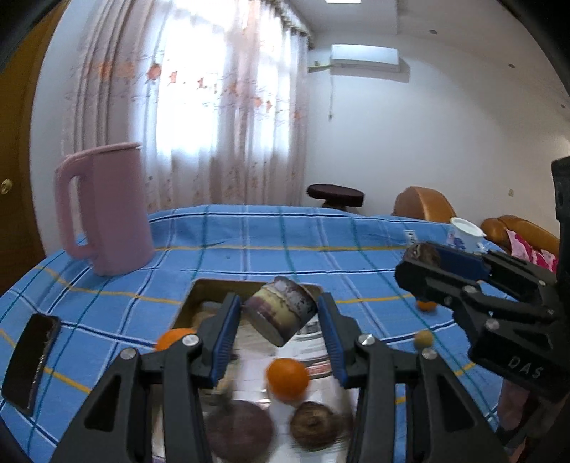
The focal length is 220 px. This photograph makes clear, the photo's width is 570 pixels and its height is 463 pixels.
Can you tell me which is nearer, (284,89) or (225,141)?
(225,141)

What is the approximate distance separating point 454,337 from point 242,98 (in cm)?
164.7

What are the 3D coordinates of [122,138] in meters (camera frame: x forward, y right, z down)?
(0.677, -0.677, -0.453)

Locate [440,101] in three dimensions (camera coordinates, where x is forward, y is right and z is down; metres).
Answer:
(1.574, 1.865, -1.645)

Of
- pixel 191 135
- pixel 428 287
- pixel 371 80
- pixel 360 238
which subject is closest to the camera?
pixel 428 287

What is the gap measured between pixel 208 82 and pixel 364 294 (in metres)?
1.393

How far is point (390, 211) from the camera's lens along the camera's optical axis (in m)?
2.328

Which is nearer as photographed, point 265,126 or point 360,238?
point 360,238

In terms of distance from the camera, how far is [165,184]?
3.299 ft

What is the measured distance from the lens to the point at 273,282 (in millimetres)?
121

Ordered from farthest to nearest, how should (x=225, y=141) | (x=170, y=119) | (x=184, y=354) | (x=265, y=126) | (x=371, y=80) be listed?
(x=371, y=80)
(x=265, y=126)
(x=225, y=141)
(x=170, y=119)
(x=184, y=354)

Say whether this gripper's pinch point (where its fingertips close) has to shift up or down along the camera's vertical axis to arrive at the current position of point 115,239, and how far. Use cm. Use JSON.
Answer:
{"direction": "up", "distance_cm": 4.1}

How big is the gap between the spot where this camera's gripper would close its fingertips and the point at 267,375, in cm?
7.9

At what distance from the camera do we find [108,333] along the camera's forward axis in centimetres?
18.0

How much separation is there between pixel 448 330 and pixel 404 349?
9.4 centimetres

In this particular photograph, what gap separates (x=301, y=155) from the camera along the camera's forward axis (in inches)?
93.04

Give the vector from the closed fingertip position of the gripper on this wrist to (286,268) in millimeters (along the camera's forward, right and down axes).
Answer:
(230, 12, 6)

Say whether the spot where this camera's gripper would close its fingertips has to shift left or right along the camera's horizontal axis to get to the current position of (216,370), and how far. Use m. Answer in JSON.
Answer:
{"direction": "left", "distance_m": 0.023}

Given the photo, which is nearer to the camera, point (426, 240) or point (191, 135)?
point (426, 240)

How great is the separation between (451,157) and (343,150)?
4.418 feet

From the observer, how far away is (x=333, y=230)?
0.445 metres

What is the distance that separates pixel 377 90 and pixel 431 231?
92.91 inches

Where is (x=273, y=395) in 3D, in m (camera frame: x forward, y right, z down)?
(0.156, -0.005, 0.132)

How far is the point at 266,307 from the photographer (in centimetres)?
10.6

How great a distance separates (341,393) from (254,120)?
1763mm

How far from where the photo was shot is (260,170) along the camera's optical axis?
5.861ft

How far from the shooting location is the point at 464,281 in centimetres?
8.1
